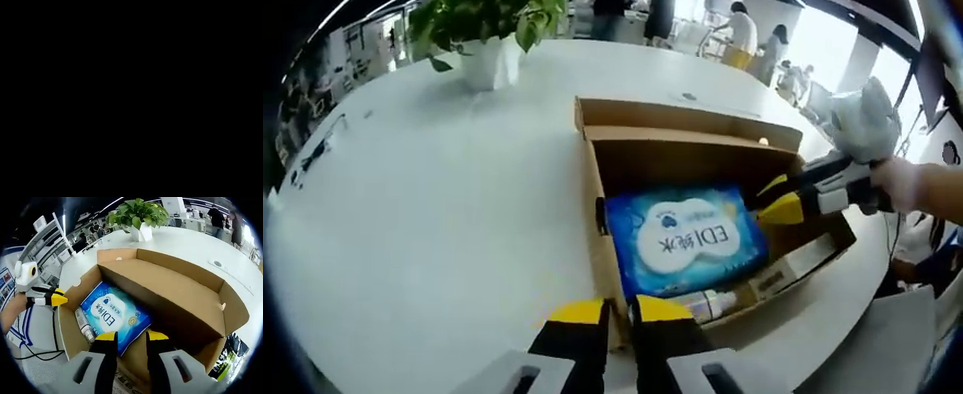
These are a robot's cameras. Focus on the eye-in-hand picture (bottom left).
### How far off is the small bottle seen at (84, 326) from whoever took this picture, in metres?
0.171 m

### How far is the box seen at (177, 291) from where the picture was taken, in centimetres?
11.0 cm

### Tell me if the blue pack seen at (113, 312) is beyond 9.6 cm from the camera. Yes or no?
yes

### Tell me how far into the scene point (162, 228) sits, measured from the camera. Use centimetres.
65.2 cm

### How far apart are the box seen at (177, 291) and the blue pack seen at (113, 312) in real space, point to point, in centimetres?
12.7 cm

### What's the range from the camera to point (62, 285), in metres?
0.474 m

